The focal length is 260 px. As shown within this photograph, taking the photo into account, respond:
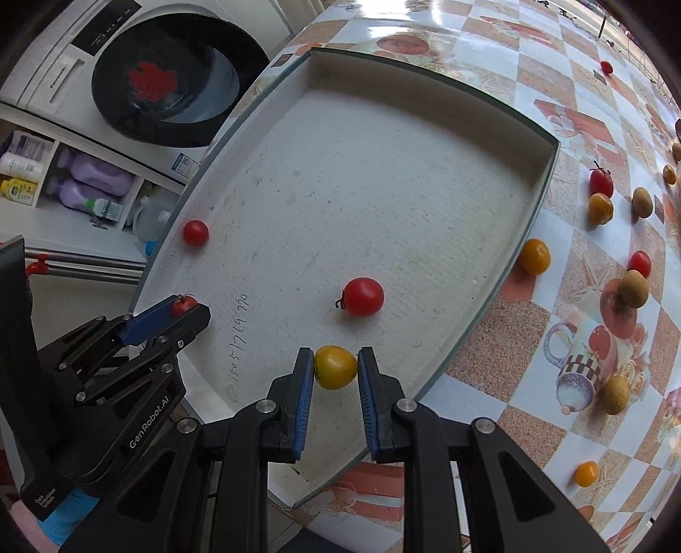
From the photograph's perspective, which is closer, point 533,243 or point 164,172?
point 533,243

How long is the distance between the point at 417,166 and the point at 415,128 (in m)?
0.034

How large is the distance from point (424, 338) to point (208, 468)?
4.91 inches

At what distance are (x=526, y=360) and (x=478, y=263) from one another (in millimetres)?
69

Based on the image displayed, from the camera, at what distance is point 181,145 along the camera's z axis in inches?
24.37

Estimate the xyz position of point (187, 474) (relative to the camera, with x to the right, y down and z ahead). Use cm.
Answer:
(-3.6, 4.5, 4.5)

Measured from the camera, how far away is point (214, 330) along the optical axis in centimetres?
18.4

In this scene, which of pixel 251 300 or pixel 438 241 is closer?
pixel 438 241

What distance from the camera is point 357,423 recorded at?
0.147 m

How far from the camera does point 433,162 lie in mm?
148

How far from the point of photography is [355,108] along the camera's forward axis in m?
0.168

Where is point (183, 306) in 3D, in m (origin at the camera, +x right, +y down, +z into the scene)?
(-0.109, 0.011, 0.166)

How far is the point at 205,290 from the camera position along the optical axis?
19.1cm

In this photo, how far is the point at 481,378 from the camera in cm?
13.4

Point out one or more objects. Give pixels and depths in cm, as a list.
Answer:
- patterned tablecloth (489, 374): 13.2 cm
- yellow cherry tomato (336, 367): 11.5 cm

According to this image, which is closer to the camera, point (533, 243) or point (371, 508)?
point (533, 243)

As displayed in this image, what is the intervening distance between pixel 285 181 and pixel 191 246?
100 millimetres

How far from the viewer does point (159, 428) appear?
0.086 metres
